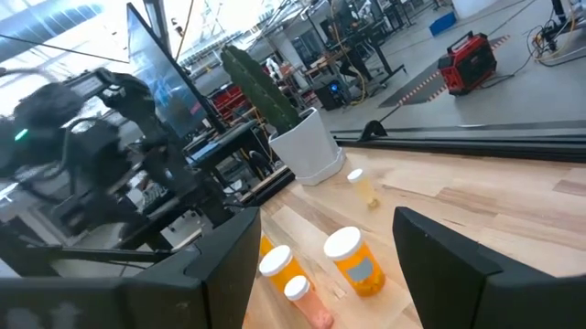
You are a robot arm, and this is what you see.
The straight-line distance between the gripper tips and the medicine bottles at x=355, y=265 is 226 millimeters.
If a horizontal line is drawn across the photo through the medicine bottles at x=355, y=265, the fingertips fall above it.
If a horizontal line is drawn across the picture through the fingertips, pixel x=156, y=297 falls below it.
